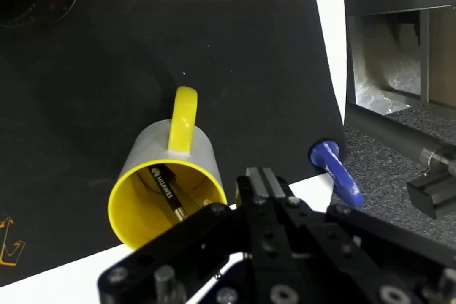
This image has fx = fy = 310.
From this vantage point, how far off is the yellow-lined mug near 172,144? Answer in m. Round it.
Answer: 0.20 meters
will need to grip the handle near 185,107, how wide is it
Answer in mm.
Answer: 15 millimeters
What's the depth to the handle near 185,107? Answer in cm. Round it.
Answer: 20 centimeters
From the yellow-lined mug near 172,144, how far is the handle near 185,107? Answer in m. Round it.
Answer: 0.03 meters
